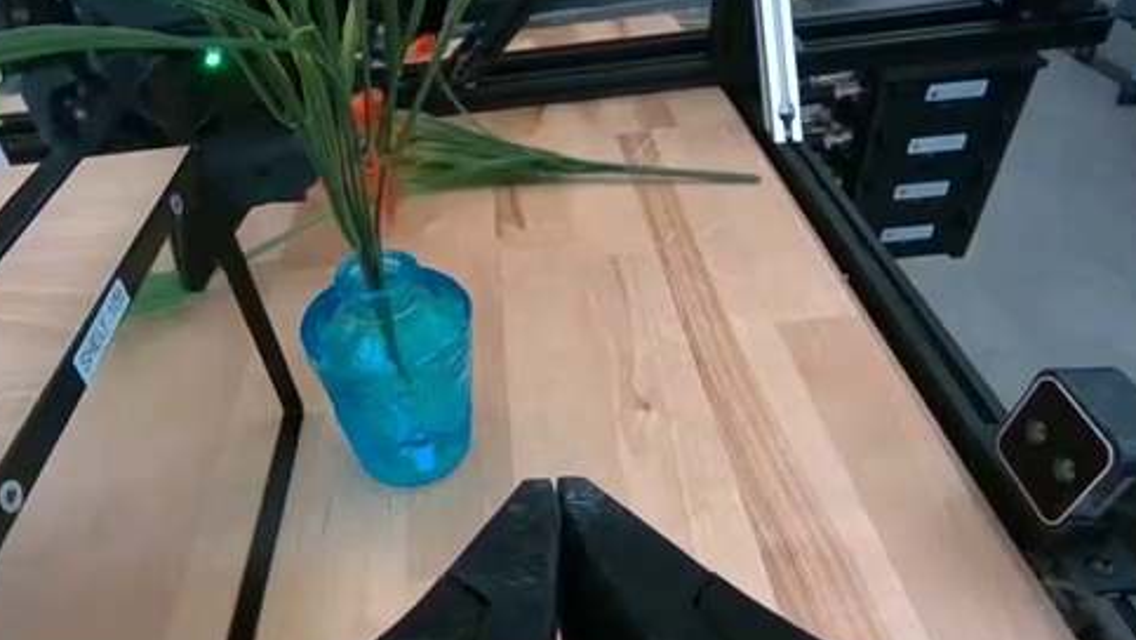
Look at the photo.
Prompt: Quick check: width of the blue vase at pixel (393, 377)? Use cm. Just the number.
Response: 6.4

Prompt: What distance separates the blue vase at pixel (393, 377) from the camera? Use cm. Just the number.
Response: 30.0

